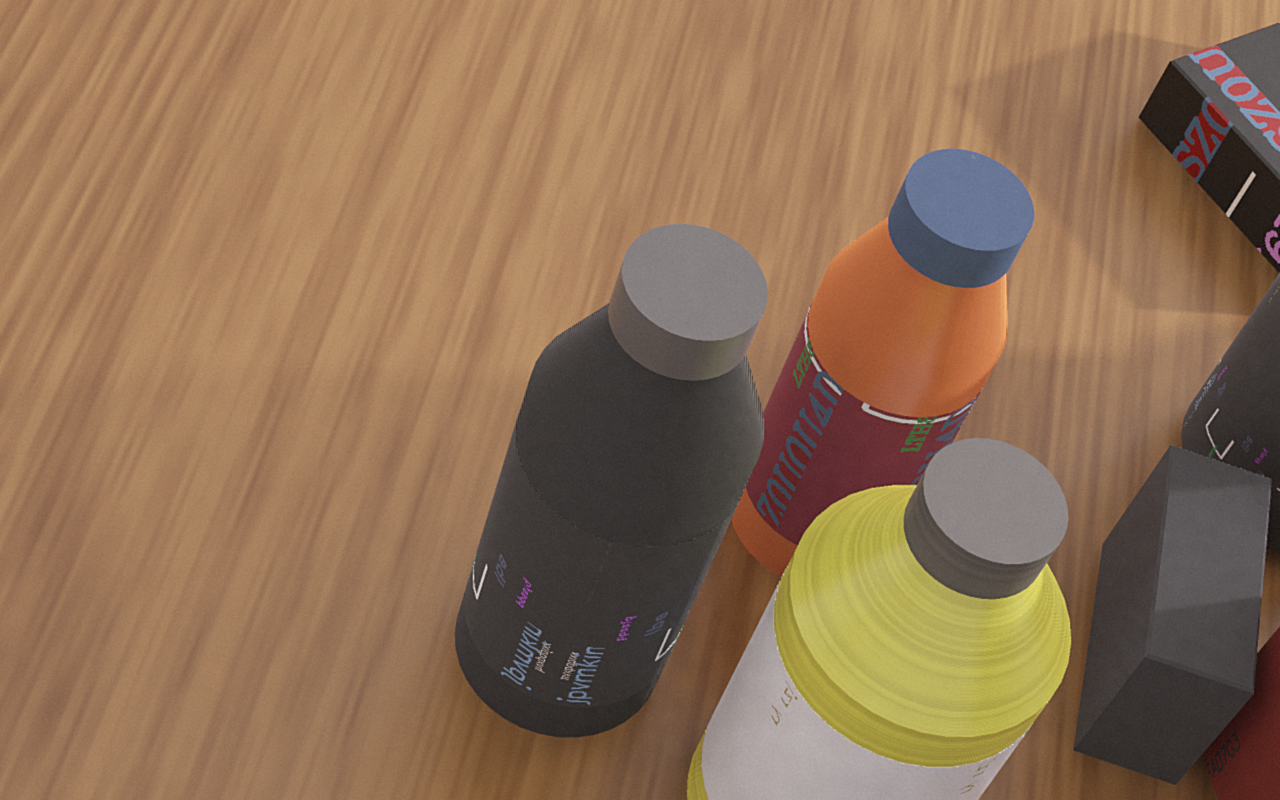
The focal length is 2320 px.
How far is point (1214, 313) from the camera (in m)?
0.69
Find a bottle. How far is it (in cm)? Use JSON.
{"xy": [889, 349], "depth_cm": 52.9}
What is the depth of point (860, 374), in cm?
53.6
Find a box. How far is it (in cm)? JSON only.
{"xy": [1175, 616], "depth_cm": 55.9}
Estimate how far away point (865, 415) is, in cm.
54.4
